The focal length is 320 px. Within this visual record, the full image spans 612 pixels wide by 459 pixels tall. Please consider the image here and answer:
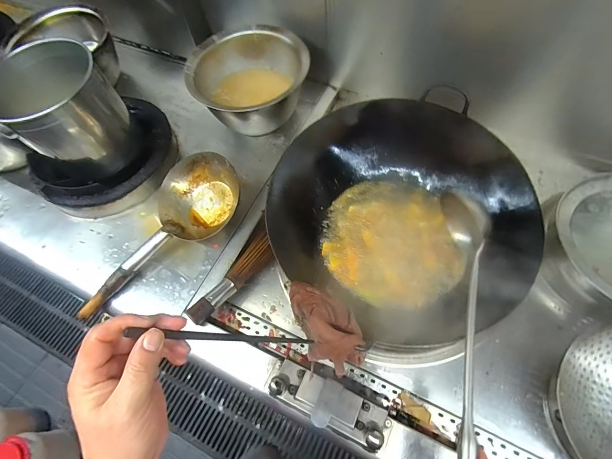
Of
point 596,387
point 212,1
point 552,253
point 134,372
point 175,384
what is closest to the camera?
point 134,372

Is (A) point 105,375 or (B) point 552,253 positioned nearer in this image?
(A) point 105,375

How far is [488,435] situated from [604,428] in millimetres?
196

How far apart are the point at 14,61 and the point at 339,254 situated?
835 millimetres

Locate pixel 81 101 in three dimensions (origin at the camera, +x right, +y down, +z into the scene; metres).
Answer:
(-0.456, -0.261, 0.660)

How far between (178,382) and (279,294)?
2.914ft

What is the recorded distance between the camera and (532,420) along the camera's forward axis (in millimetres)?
588

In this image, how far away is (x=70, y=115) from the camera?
0.664 meters

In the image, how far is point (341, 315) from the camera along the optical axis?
521mm

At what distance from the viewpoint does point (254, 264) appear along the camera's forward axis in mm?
719

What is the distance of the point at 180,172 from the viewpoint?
2.507 feet

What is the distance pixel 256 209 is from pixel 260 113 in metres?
0.238

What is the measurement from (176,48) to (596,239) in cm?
134.1

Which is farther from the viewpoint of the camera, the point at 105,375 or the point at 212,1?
the point at 212,1

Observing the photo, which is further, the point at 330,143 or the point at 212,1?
the point at 212,1

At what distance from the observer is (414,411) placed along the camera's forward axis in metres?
0.603

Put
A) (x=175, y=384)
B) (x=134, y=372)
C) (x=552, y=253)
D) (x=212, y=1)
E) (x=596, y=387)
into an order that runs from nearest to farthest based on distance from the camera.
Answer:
(x=134, y=372), (x=596, y=387), (x=552, y=253), (x=212, y=1), (x=175, y=384)

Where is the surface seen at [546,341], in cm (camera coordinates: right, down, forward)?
(47.5, 22.1, 64.1)

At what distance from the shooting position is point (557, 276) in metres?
0.690

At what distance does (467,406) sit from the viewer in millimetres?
443

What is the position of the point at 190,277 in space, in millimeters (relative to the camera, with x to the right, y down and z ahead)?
(-249, 104, 700)

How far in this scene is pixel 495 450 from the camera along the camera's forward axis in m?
0.578

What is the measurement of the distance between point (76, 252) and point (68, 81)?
0.423m
